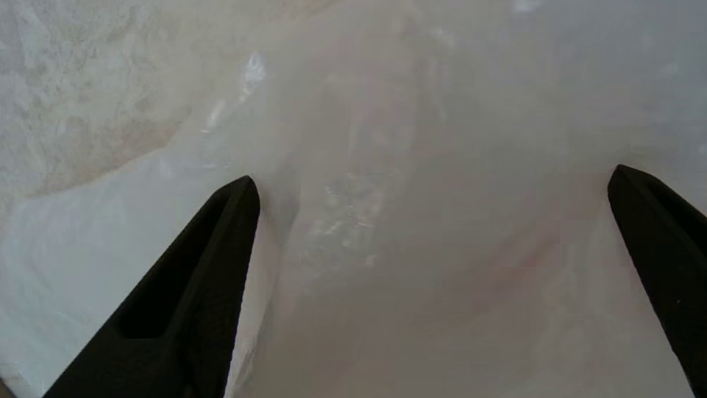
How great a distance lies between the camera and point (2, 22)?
0.239 m

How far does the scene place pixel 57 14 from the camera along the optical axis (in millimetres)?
233

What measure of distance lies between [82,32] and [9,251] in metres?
0.138

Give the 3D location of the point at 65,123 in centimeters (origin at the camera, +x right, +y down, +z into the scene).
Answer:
(-14.3, -3.8, 25.4)

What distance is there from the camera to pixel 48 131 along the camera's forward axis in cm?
25.7

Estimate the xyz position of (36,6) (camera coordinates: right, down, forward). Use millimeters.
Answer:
(-143, -87, 233)

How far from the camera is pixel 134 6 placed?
22.4 cm

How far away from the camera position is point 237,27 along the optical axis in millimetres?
218

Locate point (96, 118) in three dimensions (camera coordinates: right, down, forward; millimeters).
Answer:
(-126, -40, 250)

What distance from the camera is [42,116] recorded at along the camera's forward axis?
25.5cm

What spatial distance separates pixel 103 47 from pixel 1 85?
0.061 m

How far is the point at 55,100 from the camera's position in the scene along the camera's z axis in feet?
0.820

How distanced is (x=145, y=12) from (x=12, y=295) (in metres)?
0.190

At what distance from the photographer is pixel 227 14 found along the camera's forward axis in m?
0.217

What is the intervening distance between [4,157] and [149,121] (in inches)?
3.46

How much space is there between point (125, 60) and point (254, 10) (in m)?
0.069

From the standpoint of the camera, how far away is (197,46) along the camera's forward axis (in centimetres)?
22.6
